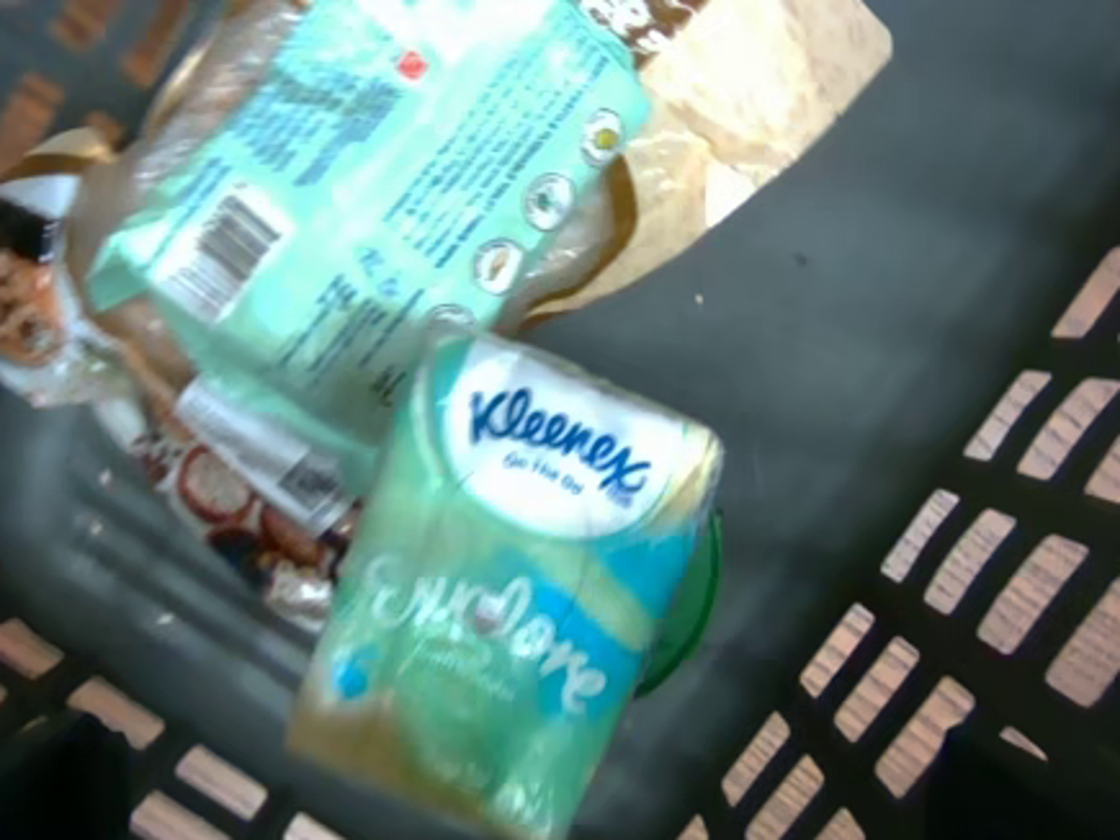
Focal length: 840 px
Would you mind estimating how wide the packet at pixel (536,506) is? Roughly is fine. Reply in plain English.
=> roughly 5 cm
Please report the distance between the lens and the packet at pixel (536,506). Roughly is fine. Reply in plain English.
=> It's 13 cm away.
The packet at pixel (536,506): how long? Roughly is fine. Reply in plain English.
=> close to 7 cm
